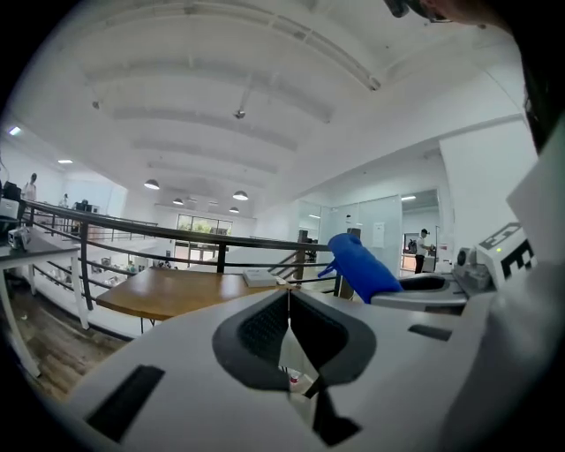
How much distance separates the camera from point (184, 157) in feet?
11.907

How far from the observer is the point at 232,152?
3.710m

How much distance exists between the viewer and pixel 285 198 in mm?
3805

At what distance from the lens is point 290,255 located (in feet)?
9.513

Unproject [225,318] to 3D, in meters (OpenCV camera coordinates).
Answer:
(-0.032, 0.052, 0.061)

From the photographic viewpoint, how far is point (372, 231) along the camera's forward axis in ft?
10.672

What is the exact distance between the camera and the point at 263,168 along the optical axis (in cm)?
450.8

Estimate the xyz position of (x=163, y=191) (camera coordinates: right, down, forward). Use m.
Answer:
(-5.144, -1.441, 4.452)

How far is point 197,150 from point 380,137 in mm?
4660

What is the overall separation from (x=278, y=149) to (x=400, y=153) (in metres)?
3.200

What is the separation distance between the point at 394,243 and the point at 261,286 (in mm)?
3386

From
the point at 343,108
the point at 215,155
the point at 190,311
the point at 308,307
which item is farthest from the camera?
the point at 215,155

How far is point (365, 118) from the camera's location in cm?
150.9

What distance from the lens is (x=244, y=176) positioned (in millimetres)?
5028

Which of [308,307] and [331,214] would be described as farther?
[331,214]

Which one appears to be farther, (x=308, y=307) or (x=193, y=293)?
(x=193, y=293)

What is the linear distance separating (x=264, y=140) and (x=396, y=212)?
3881 mm

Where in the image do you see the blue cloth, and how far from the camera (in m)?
(362, 266), 0.134 m
